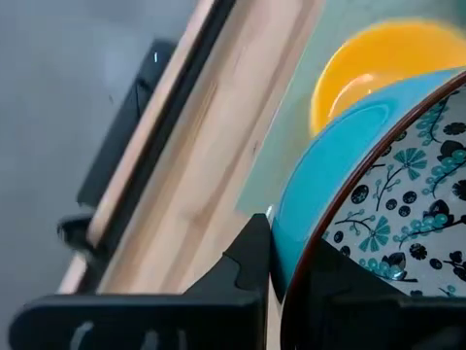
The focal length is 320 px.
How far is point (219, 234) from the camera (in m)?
0.411
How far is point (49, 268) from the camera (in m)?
1.347
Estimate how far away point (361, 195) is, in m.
0.136
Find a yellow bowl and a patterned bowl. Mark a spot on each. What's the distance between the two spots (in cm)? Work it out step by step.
Yellow bowl: at (402, 49), depth: about 21.2 cm
Patterned bowl: at (441, 215), depth: about 14.5 cm
Difference across the image: about 10.6 cm
Depth difference = 21.2 - 14.5 = 6.7 cm
Total distance = sqrt(difference across the image^2 + depth difference^2) = sqrt(10.6^2 + 6.7^2) = 12.5 cm
